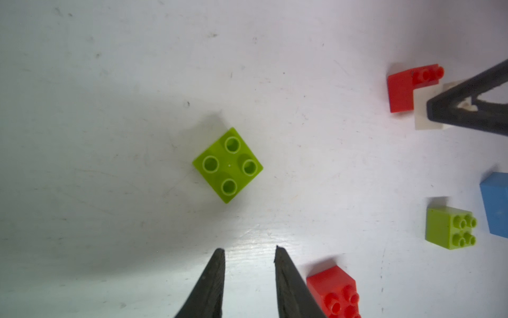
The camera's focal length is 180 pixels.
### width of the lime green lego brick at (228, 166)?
3.1 centimeters

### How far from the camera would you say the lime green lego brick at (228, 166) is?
10.6 centimeters

